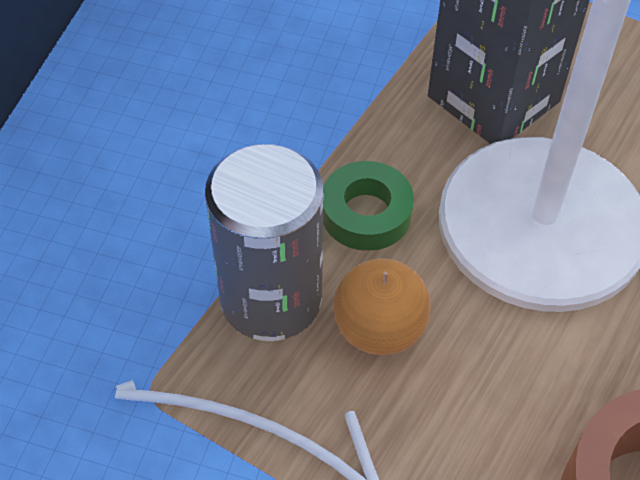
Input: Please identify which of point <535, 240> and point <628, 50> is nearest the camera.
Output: Point <535, 240>.
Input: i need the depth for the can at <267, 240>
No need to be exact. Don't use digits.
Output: Fifty-five centimetres.
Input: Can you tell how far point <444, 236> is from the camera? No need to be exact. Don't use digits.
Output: Sixty-eight centimetres.
